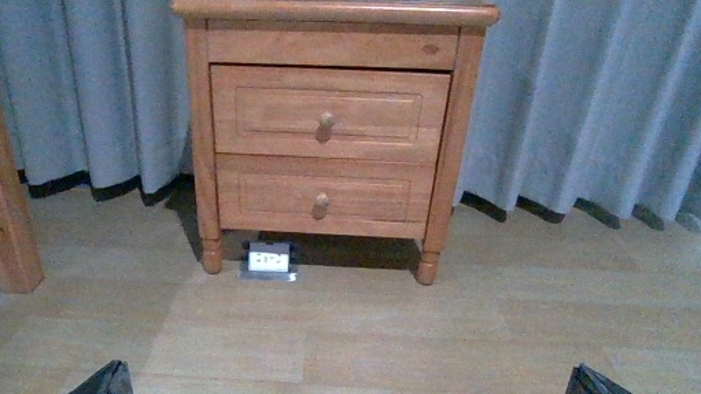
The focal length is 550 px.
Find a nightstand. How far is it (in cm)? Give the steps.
Position in the image: (332, 91)
Edge pixels: (192, 122), (464, 136)
Apparent size = √((464 − 192)² + (136 − 122)²) = 272 px
Real size ≈ 44.5 cm
Distance from the camera = focal length × real size / apparent size = 550 × 44.5 / 272 = 90.0 cm
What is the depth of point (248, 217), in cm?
99.8
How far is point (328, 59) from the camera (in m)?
0.838
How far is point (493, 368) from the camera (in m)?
0.873
